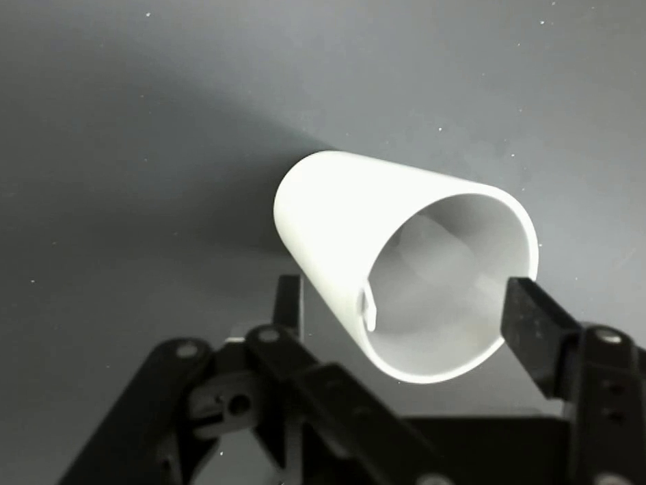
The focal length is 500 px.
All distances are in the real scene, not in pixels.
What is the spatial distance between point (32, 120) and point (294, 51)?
0.449ft

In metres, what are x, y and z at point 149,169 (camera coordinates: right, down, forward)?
(-0.092, -0.039, 0.265)

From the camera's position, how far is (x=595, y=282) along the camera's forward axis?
444 mm

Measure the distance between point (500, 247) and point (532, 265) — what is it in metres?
0.017

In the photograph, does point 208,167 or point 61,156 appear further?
point 208,167

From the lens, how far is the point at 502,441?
0.294 feet

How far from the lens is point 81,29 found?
234 millimetres

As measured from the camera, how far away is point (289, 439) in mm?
102

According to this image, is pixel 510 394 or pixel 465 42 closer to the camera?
pixel 465 42

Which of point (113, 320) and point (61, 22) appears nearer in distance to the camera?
point (61, 22)

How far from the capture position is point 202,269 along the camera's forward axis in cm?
29.5

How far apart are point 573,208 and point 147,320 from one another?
330 mm

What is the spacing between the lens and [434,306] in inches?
9.94

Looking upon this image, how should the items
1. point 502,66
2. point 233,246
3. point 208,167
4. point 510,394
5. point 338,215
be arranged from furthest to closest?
point 510,394
point 502,66
point 233,246
point 208,167
point 338,215

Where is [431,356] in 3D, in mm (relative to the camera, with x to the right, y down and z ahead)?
(48, 50, 221)

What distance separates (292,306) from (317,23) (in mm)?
195

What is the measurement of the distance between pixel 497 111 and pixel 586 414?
0.951 ft

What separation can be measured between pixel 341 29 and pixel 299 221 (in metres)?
0.116

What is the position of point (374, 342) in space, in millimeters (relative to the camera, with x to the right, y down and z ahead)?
(22, 43, 216)

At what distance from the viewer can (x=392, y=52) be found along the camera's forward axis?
0.298m

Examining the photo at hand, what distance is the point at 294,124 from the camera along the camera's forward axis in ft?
0.947

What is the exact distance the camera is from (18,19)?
224 mm

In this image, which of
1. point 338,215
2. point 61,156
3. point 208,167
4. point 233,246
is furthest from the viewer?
point 233,246
